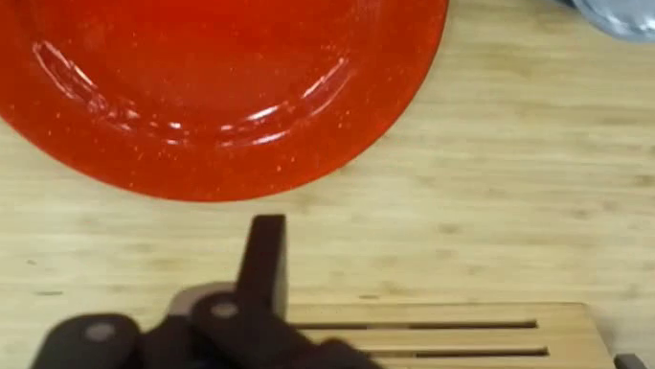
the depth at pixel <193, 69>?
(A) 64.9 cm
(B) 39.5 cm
(B)
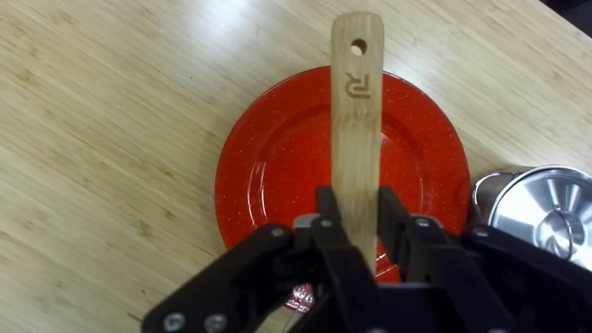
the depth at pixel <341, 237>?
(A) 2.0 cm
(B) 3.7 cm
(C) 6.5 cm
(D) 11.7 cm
(D)
